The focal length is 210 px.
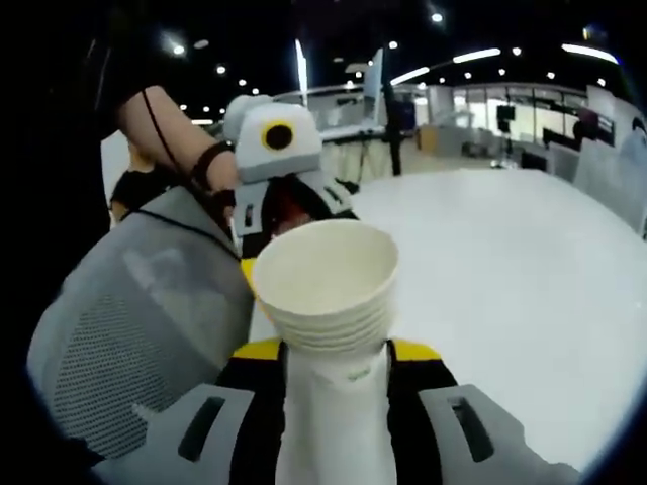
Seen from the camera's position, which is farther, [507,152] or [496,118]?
[507,152]

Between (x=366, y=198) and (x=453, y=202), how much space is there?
0.197 meters

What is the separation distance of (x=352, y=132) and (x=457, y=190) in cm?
31.6

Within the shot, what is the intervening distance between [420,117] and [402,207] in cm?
546.0

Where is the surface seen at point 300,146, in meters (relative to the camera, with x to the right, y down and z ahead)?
(-0.029, -0.084, 0.165)

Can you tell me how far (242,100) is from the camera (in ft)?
0.498

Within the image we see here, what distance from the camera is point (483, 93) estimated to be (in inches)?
124.49

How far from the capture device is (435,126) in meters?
4.086

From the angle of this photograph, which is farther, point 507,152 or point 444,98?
point 444,98

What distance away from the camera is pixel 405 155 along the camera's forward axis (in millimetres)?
4652

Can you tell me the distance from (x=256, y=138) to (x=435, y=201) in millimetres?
388

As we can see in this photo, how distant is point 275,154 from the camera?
163 millimetres

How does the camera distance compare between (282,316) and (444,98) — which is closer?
(282,316)

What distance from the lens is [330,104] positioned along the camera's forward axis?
16.417ft

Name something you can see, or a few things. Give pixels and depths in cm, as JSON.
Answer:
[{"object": "table", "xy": [505, 263], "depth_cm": 22.4}]

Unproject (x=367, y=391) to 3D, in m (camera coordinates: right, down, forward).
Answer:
(0.025, 0.112, 0.136)

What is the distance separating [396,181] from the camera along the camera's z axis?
570 mm

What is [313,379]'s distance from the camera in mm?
151
